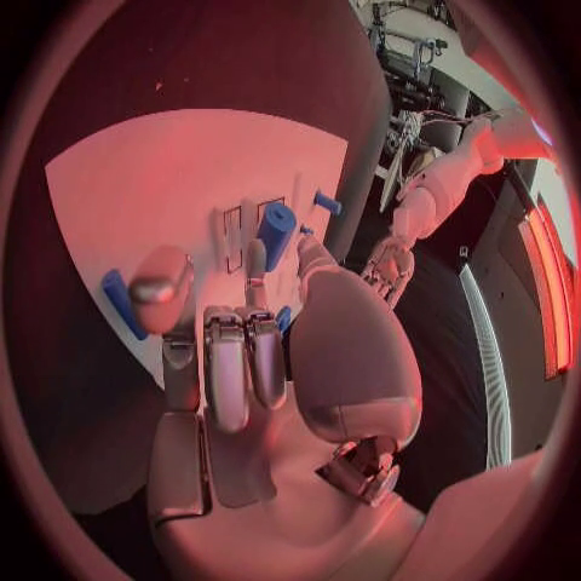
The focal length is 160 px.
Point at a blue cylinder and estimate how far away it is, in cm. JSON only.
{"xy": [275, 231], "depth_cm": 14.7}
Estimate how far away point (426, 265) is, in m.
1.582
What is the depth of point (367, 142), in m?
0.340
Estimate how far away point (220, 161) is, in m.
0.111
